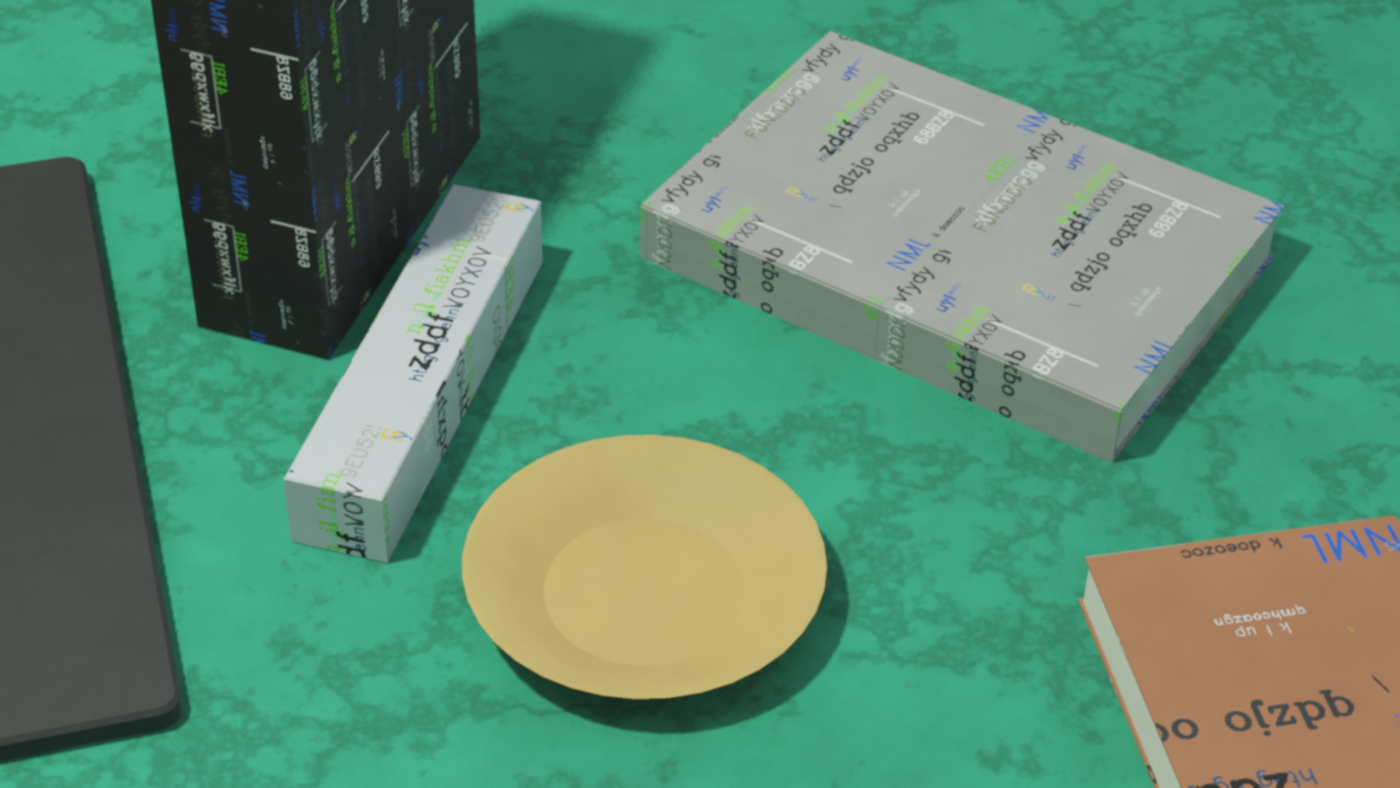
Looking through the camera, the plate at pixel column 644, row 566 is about 42.2 inches away.
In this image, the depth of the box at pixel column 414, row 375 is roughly 43.5 inches.
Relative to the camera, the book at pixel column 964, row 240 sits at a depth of 46.7 inches.
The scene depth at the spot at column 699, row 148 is 50.4 inches.
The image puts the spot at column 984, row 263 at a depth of 46.2 inches.
